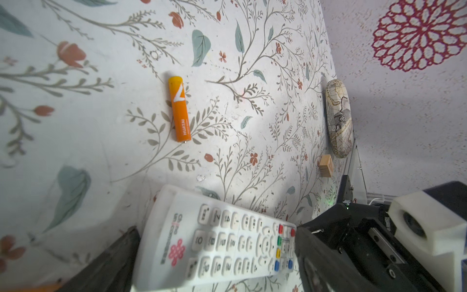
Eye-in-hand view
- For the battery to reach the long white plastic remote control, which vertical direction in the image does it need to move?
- Down.
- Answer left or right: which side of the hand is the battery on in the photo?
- Left.
